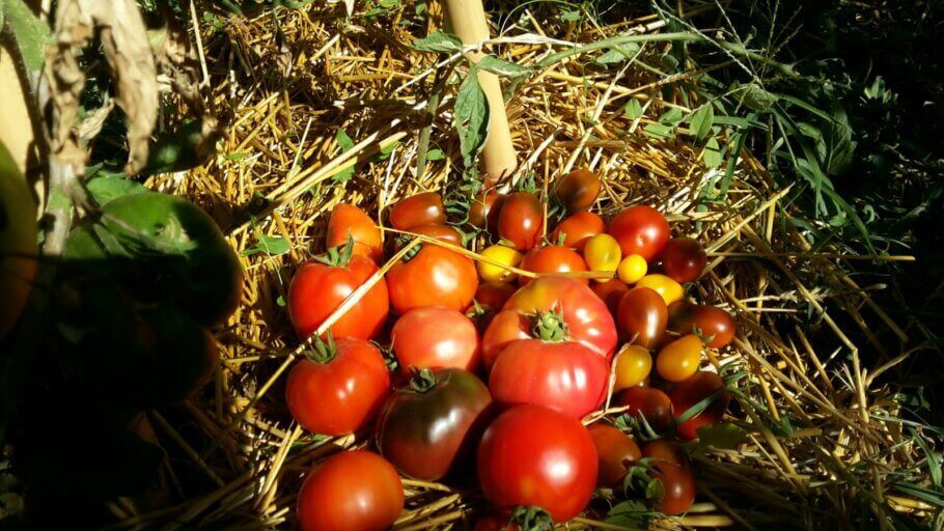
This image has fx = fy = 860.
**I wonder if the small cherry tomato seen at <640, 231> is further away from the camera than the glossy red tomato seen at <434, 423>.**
yep

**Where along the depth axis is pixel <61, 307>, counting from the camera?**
Roughly 34.9cm.

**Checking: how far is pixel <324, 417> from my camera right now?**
53.6cm, roughly.

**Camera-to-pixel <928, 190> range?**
It's about 63.1cm away.

